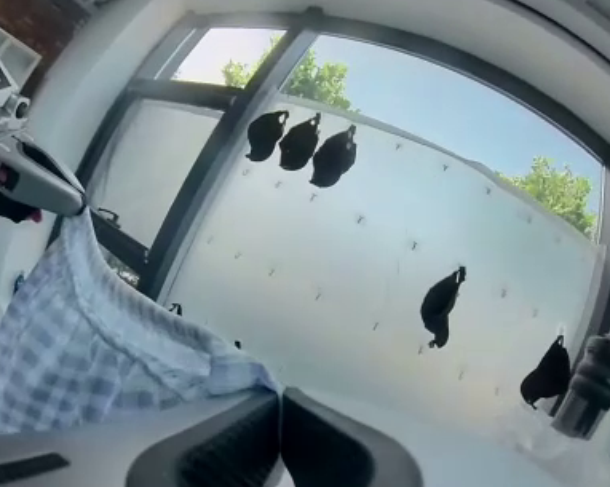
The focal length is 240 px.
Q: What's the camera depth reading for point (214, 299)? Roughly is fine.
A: It's about 89 cm away.
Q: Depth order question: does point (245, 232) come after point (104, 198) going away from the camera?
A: No.
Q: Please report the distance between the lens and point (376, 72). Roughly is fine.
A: Somewhere near 99 cm.
